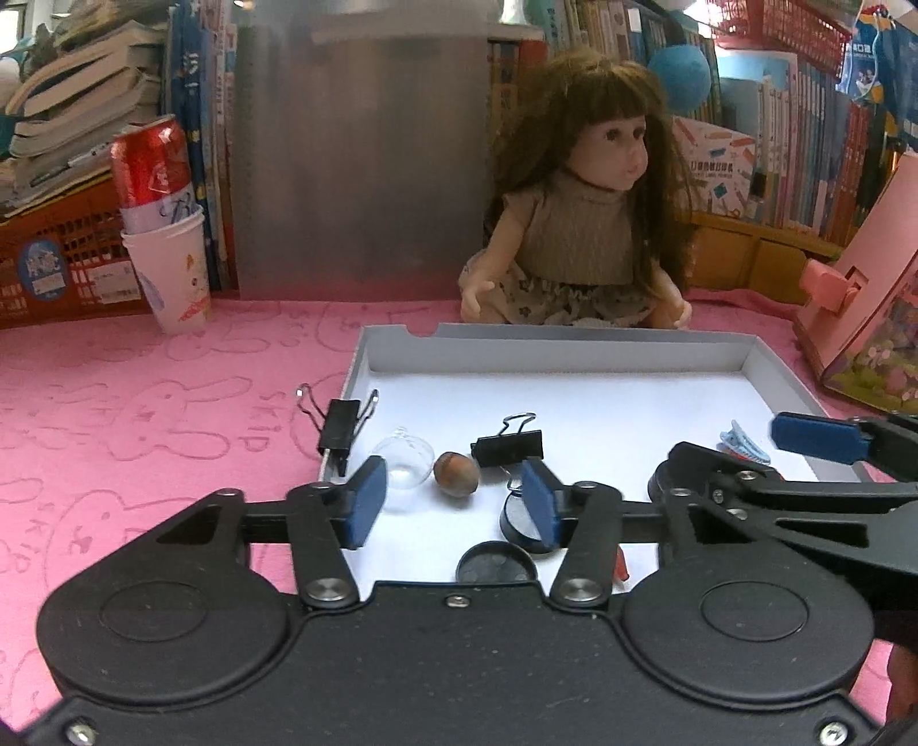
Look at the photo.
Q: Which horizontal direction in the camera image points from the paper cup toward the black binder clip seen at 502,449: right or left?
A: right
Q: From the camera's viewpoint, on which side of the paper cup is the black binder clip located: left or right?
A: right
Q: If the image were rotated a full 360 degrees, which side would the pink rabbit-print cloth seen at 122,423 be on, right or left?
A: left
